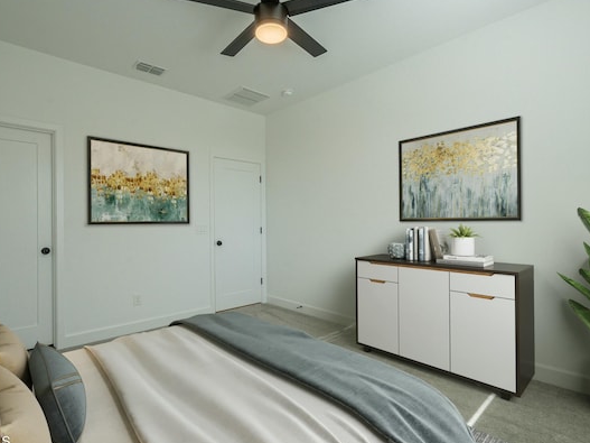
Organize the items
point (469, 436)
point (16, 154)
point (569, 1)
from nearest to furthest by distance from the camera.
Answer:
1. point (469, 436)
2. point (569, 1)
3. point (16, 154)

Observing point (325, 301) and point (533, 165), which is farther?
point (325, 301)

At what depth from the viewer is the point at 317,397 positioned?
116 cm

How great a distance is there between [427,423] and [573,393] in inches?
78.9

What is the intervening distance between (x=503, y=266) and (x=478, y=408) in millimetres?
1014

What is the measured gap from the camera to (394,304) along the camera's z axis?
2.78 metres

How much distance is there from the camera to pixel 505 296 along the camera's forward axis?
2206 millimetres

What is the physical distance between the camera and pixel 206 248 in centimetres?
411

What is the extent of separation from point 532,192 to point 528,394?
1.46 m

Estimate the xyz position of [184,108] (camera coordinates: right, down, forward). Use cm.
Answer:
(-137, -140, 394)

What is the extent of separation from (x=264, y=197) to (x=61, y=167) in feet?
8.25

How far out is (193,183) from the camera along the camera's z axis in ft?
13.1

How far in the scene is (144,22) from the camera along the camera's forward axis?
2.56 m

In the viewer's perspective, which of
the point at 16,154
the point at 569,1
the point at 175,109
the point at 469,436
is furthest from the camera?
the point at 175,109

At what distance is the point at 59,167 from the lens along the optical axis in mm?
3070

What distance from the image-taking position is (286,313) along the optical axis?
4220 mm

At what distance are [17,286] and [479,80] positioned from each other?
177 inches

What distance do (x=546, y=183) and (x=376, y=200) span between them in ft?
4.74

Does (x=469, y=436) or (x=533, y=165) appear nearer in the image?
(x=469, y=436)

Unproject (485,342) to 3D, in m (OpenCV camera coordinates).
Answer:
(1.34, 0.85, 2.29)

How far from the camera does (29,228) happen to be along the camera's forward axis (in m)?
2.98

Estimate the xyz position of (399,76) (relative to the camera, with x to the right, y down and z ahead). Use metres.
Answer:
(1.05, -1.45, 3.27)

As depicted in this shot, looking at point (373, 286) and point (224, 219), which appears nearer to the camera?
point (373, 286)
